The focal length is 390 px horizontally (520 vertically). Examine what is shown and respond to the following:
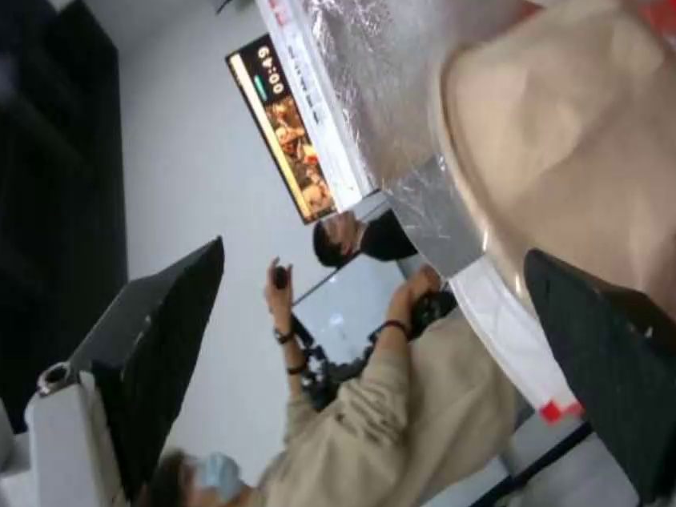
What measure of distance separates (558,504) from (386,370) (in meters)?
2.17

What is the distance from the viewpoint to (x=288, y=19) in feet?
1.06

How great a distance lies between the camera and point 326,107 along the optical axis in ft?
1.11

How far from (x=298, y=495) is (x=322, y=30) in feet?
2.48

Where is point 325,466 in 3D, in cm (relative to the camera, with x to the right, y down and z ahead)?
(-2.7, 35.2, 85.2)

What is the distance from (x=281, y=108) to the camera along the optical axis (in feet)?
4.23

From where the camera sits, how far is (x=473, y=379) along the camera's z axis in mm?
872

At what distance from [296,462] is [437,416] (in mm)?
333

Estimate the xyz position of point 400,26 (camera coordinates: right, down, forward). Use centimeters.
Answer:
(5.2, -14.1, 32.3)

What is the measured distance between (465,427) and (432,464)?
3.81 inches

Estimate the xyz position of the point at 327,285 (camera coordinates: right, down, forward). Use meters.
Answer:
(-0.081, 0.200, 3.296)

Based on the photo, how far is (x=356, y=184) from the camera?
1.109ft

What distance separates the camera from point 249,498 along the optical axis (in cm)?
96.9

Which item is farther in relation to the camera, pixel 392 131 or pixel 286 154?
pixel 286 154

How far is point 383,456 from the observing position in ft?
2.77

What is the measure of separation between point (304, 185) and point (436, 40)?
4.043 ft

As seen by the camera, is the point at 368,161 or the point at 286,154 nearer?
the point at 368,161

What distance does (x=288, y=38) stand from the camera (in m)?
0.33

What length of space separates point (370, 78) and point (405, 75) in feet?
0.10

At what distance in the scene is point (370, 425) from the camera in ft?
2.84

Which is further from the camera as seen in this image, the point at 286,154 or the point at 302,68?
the point at 286,154
